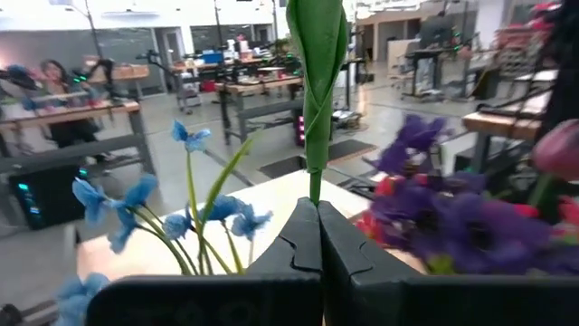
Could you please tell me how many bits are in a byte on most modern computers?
Eight bits
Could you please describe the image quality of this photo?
The photo is brightly lit but somewhat blurry, especially around the purple flowers on the right.
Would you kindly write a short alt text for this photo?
A dark gripper holds a green stem among colourful flowers in a large workshop.
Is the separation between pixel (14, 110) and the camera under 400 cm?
yes
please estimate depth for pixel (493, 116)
144 cm
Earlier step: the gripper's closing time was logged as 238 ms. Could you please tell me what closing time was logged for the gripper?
238 ms
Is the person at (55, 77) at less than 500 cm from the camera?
yes
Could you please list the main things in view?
Flowers, green stems, gripper, tables, a person
